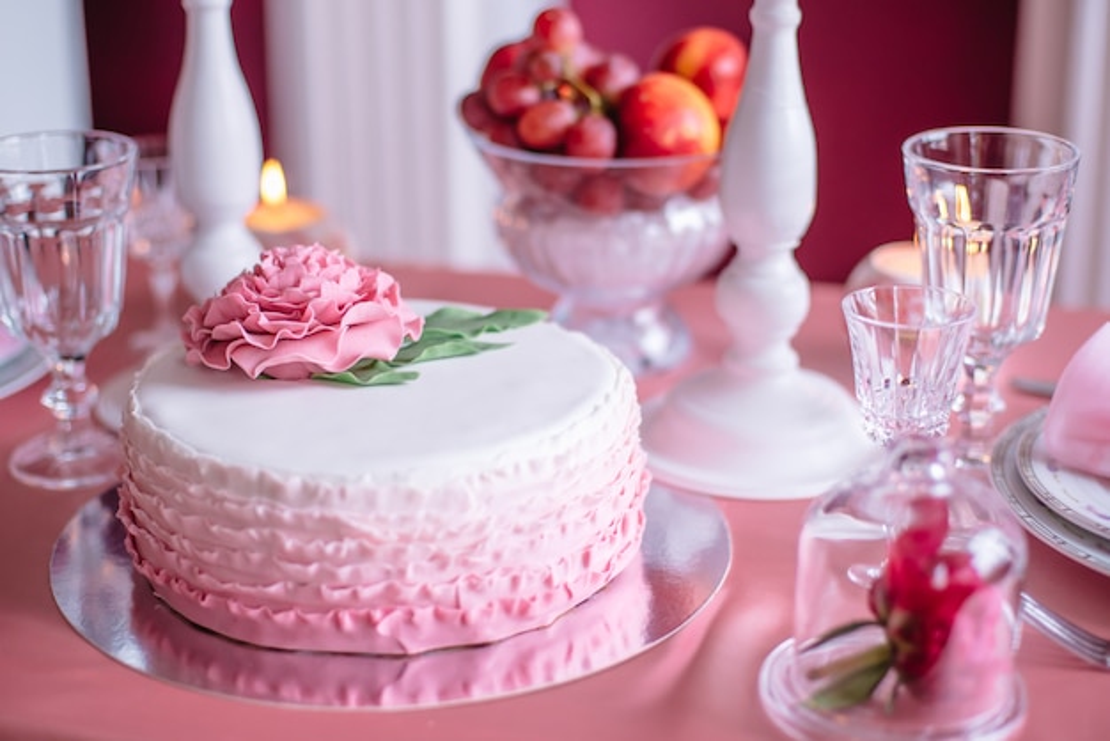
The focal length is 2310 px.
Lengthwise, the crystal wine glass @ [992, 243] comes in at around 0.6 feet.
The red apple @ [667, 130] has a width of 0.2 feet.
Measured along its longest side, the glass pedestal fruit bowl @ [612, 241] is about 0.6 feet.
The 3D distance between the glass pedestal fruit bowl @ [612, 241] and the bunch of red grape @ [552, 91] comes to 0.3 feet.
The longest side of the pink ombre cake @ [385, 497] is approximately 0.8 feet.
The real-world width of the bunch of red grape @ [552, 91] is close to 0.4 feet.
